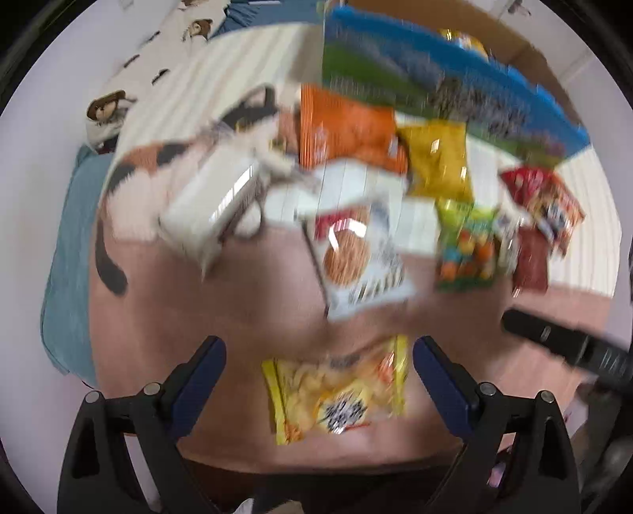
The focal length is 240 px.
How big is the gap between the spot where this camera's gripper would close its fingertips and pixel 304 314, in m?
0.052

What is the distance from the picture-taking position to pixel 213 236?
0.532 ft

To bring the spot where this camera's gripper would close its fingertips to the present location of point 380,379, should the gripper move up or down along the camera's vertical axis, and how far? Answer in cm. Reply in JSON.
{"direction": "down", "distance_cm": 5.5}

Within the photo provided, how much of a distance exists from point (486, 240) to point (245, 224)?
0.211 m

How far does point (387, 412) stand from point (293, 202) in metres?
0.192

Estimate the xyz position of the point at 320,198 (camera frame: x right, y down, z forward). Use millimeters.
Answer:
(1, -54, 177)

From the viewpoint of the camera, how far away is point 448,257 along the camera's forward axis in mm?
187

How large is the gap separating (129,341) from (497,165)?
41.5cm

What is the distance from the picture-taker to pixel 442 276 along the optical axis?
18.7 centimetres

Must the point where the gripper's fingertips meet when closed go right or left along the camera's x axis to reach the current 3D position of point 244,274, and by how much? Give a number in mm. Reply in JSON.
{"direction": "left", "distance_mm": 57}

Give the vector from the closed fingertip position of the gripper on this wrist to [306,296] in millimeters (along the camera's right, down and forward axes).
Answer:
(-10, -15, 51)

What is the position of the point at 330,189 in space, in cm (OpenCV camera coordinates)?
(0.8, -6.1, 17.9)

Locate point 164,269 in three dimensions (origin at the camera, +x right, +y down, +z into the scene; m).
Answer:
(-0.131, 0.000, 0.174)

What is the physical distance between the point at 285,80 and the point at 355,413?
12.48 inches

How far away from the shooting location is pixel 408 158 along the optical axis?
0.188m

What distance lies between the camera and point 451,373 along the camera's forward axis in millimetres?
72

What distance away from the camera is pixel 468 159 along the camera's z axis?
0.626 ft

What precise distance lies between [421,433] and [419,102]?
318mm

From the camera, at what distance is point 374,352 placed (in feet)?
0.593

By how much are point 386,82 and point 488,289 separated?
0.210 metres

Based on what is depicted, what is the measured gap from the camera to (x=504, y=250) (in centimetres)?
18.6

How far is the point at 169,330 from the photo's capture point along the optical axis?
0.173m
